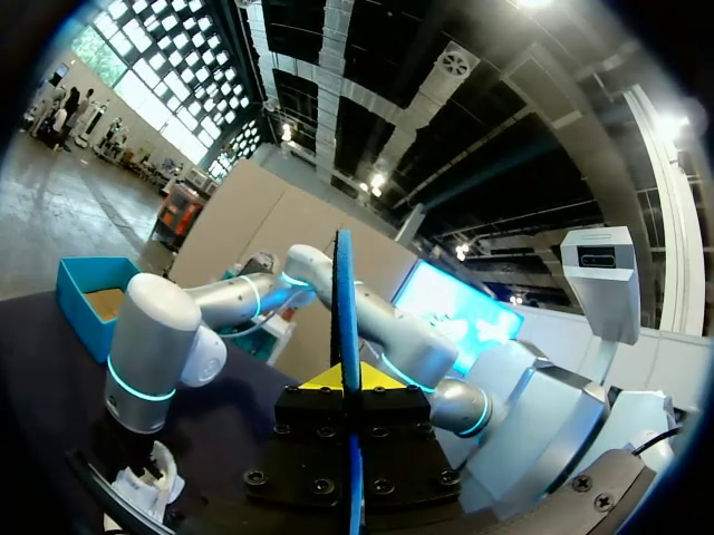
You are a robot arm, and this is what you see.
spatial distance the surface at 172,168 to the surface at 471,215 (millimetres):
8574
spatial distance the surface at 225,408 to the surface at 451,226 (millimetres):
7402
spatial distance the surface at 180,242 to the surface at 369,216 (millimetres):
6172
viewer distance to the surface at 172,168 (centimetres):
459.8
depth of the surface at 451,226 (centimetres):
686.7
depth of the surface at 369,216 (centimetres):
810.9
